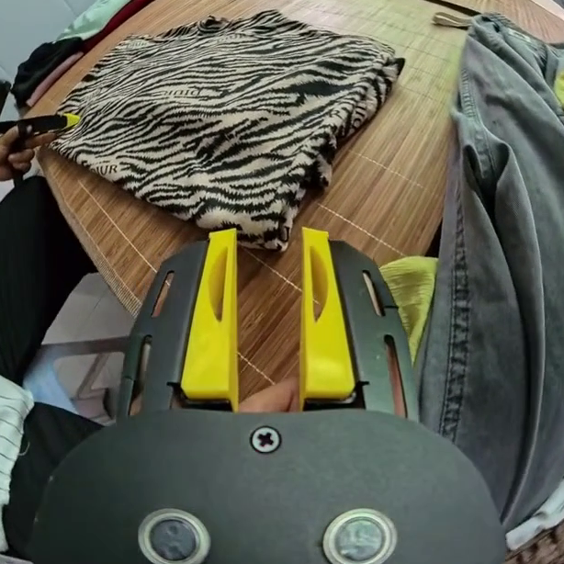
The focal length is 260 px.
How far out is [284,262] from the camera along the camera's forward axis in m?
0.189

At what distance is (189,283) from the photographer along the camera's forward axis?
8.8 cm

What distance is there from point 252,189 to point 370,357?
0.508 feet

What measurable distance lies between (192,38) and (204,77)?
18.4 cm

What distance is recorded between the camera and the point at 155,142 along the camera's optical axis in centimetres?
23.0

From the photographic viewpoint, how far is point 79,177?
25.7cm

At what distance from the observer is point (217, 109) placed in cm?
21.1

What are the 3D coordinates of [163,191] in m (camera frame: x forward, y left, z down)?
(0.205, 0.107, -0.079)

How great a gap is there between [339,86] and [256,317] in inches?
8.81

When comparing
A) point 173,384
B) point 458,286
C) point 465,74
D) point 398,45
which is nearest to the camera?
point 173,384

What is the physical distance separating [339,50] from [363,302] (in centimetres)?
30.1

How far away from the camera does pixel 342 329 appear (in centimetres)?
7.7

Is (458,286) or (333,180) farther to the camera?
(333,180)

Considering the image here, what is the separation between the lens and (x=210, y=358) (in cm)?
6.9

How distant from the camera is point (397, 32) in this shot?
233mm

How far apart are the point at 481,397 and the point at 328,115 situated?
22.6 cm

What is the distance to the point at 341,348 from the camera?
72 mm

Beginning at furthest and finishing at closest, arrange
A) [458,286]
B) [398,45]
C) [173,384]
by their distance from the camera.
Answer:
1. [398,45]
2. [458,286]
3. [173,384]

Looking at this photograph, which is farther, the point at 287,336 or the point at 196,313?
the point at 287,336

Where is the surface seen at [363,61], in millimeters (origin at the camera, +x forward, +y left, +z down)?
(197, -90, -229)

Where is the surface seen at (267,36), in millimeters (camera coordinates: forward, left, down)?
(258, 18, -349)

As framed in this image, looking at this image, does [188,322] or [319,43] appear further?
[319,43]

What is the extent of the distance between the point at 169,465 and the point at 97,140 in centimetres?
37.7
